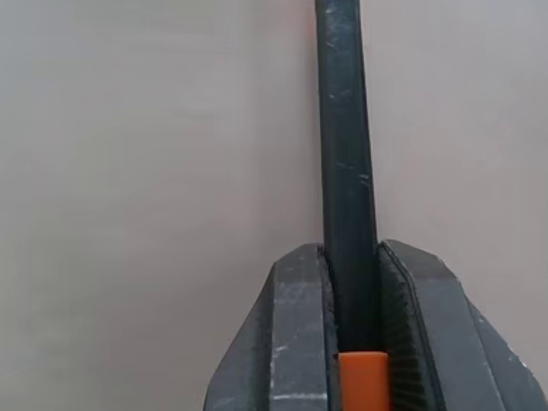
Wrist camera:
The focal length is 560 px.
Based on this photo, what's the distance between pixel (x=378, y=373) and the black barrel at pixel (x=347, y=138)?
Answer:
Approx. 43 mm
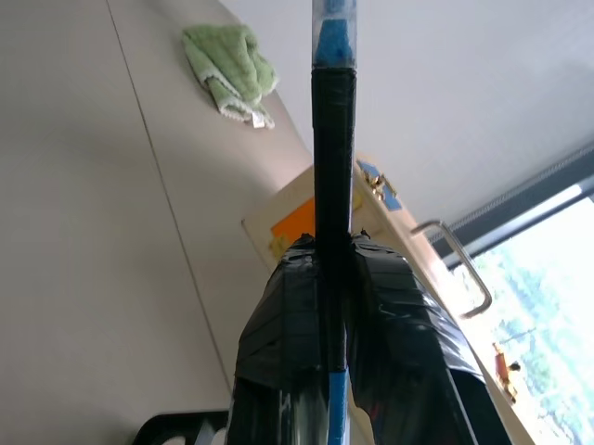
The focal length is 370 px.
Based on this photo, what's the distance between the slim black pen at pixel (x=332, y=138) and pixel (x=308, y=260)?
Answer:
Approx. 26 mm
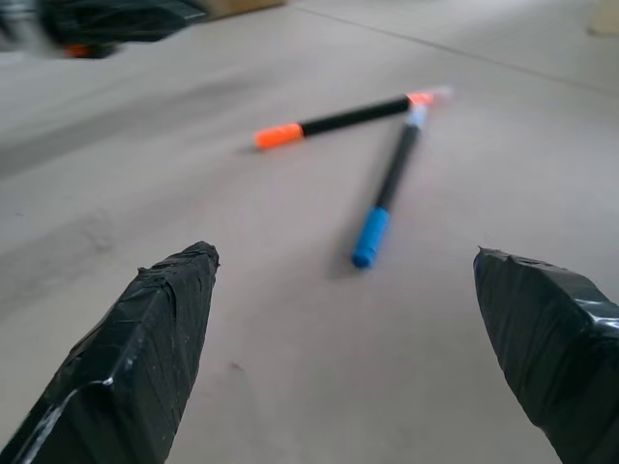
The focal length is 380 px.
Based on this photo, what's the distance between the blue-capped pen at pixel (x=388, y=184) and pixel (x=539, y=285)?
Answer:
Approx. 139 mm
